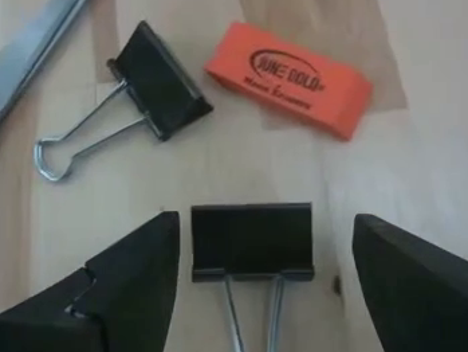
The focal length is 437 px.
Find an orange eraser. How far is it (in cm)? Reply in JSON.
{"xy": [286, 61], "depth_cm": 13.6}
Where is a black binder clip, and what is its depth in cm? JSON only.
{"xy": [252, 241], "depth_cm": 11.7}
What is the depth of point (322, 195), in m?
0.131
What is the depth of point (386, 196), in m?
0.129
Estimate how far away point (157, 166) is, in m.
0.136
